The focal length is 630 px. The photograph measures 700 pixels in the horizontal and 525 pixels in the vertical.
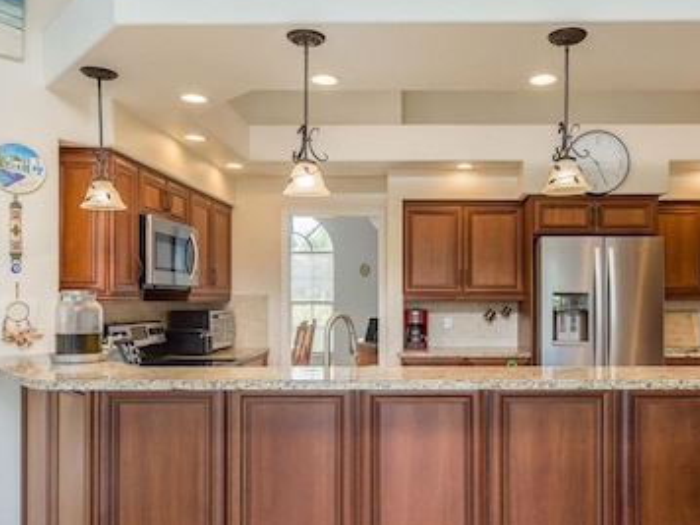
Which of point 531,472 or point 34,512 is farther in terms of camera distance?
point 34,512

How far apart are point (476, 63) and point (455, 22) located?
16.1 inches

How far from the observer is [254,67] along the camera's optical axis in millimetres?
2985

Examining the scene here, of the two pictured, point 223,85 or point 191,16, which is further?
point 223,85

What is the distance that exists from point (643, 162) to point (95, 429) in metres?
4.02

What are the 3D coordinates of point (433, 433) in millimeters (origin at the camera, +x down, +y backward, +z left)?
(629, -2241, -311)

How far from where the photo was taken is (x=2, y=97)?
326 centimetres

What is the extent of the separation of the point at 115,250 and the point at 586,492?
2.69 meters

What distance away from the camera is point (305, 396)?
7.50 feet

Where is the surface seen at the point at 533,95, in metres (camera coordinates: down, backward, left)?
(-1.45, -5.38, -1.62)

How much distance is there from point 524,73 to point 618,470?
181cm

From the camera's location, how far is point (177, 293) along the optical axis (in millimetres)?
4526

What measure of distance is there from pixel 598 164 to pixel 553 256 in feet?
2.63

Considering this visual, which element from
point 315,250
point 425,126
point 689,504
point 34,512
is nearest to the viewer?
point 689,504

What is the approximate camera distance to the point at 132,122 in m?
3.78

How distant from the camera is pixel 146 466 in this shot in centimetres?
237

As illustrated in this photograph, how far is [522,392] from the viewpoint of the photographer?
2.19m

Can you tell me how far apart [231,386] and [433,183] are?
11.0 ft

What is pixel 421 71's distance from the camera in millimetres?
2933

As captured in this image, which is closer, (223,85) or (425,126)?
(223,85)

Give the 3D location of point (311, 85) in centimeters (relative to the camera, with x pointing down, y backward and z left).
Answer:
(-86, -316, 17)

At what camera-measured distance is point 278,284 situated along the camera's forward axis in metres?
5.89

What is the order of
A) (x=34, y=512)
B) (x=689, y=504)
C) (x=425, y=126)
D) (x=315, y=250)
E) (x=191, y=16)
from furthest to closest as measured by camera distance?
(x=315, y=250), (x=425, y=126), (x=34, y=512), (x=191, y=16), (x=689, y=504)
